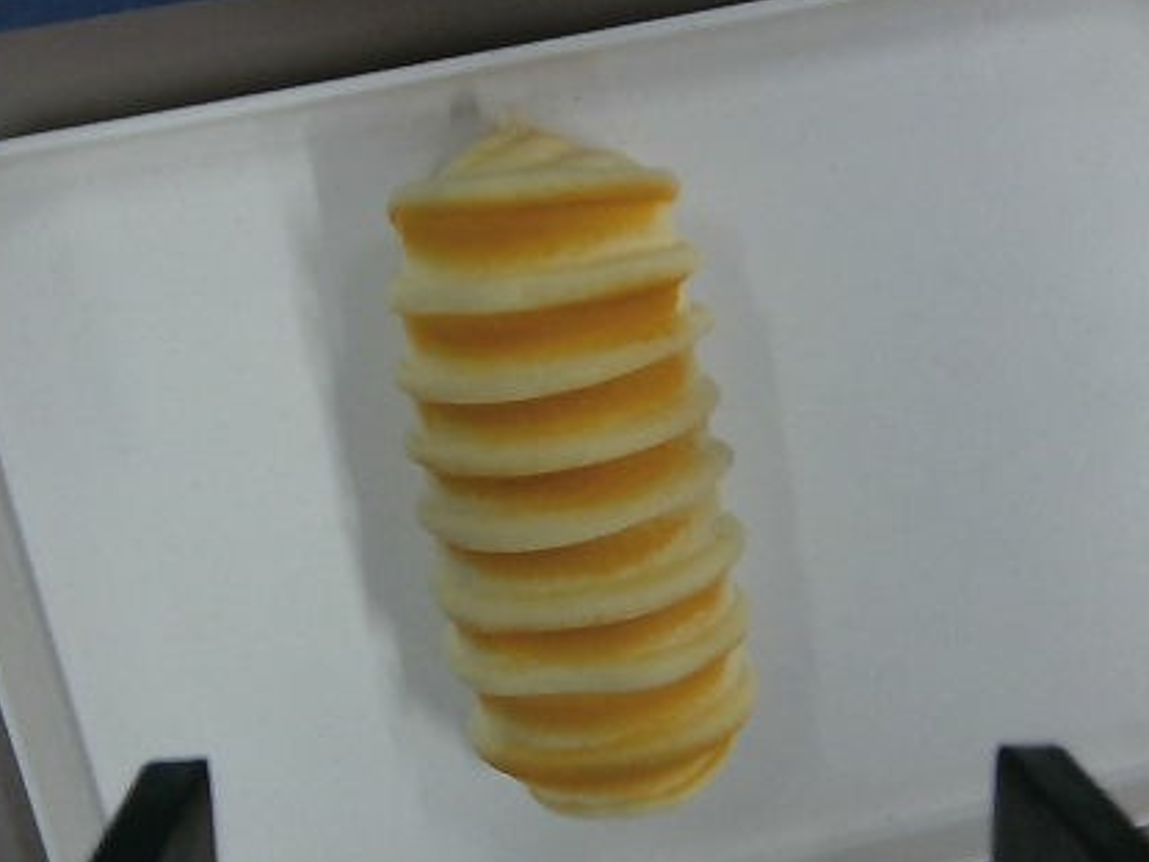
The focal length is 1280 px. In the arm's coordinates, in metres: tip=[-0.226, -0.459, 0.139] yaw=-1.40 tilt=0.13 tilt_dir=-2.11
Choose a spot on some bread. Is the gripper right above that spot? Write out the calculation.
Bread: pixel (564, 509)
Spot straight below the gripper: (511, 514)
Gap right in the image: about 0.010 m
Gap up in the image: about 0.000 m
Image right, in the arm's axes = (cos(yaw), sin(yaw)) = (cos(-1.40), sin(-1.40)) = (0.170, -0.985)
Image up, in the arm's axes = (-sin(yaw), cos(yaw)) = (0.985, 0.170)
Move = gap right * image right + gap up * image up = 0.010 * (0.170, -0.985) + 0.000 * (0.985, 0.170) = (0.002, -0.010) m
Goal = tip + move = (-0.226, -0.459) + (0.002, -0.010) = (-0.224, -0.469) m
Length of the move = sqrt(0.002^2 + (-0.010)^2) = 0.010 m
Lined up (within 0.02 m)? 0.010 < 0.02, so yes
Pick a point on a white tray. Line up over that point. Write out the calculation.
White tray: pixel (990, 346)
Spot straight below the gripper: (511, 514)
Gap right in the image: about 0.116 m
Gap up in the image: about 0.021 m
Image right, in the arm's axes = (cos(yaw), sin(yaw)) = (cos(-1.40), sin(-1.40)) = (0.170, -0.985)
Image up, in the arm's axes = (-sin(yaw), cos(yaw)) = (0.985, 0.170)
Move = gap right * image right + gap up * image up = 0.116 * (0.170, -0.985) + 0.021 * (0.985, 0.170) = (0.040, -0.111) m
Goal = tip + move = (-0.226, -0.459) + (0.040, -0.111) = (-0.186, -0.570) m
Length of the move = sqrt(0.040^2 + (-0.111)^2) = 0.118 m
Lined up to begin with (within 0.02 m)? 0.118 >= 0.02, so no
